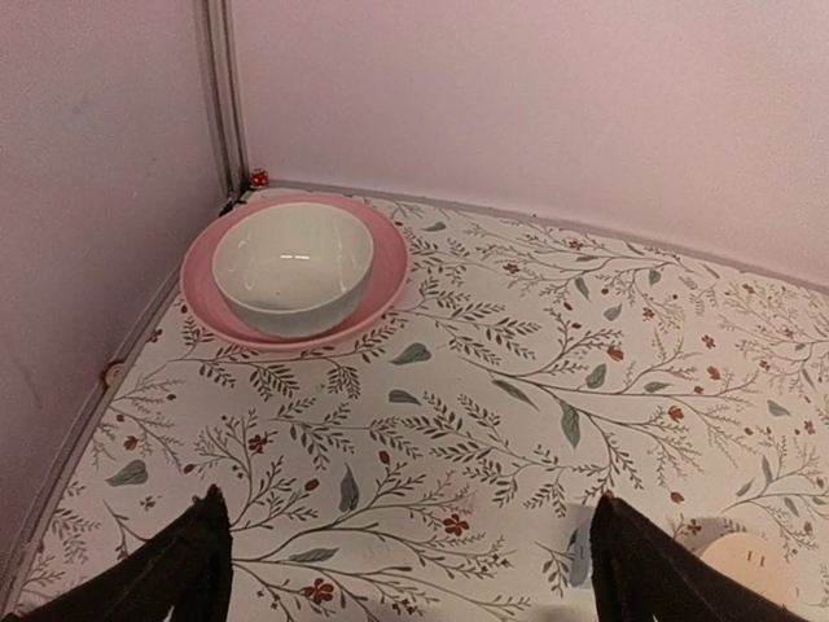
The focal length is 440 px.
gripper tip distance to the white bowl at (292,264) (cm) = 27.9
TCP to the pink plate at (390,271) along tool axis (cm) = 27.8
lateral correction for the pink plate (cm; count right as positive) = -1.8
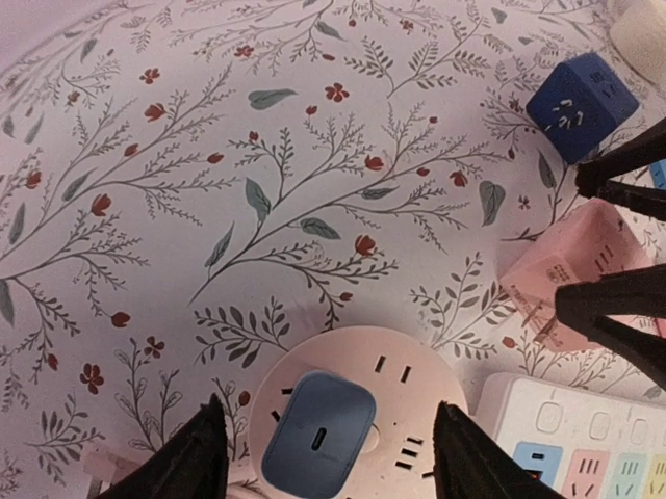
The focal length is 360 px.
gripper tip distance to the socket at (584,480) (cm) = 16.4
